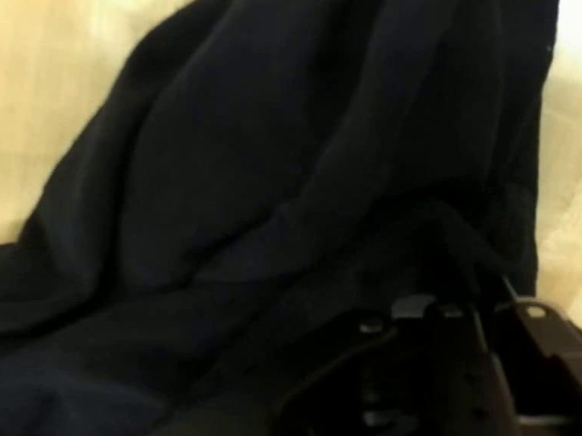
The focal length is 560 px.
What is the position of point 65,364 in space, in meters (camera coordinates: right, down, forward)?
(-0.056, 0.037, 0.148)

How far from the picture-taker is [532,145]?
156 millimetres

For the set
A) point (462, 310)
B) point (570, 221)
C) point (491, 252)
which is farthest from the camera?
point (570, 221)

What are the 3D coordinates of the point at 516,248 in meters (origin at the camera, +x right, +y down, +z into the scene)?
(0.064, 0.009, 0.152)

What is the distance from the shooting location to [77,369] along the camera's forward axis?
14.7 centimetres

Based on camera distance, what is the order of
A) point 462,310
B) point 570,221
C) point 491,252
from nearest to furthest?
point 462,310 < point 491,252 < point 570,221

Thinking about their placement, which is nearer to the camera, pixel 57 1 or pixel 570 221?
pixel 57 1

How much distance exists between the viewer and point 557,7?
0.144m

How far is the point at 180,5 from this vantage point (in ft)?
0.518

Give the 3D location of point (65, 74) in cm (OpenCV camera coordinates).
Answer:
(-6.2, -4.0, 16.6)

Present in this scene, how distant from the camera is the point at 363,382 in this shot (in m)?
0.115

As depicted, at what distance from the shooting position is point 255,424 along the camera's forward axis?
0.090 metres

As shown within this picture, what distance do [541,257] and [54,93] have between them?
167 mm

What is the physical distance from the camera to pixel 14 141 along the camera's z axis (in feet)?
0.574

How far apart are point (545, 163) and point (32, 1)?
157mm

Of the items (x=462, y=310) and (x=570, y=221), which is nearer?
(x=462, y=310)

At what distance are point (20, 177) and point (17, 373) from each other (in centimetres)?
6.0

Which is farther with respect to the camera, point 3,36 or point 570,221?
point 570,221

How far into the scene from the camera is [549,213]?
187 mm

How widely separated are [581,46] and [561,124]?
0.081ft

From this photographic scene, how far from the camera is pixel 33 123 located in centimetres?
17.3

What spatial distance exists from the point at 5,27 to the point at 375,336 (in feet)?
0.419
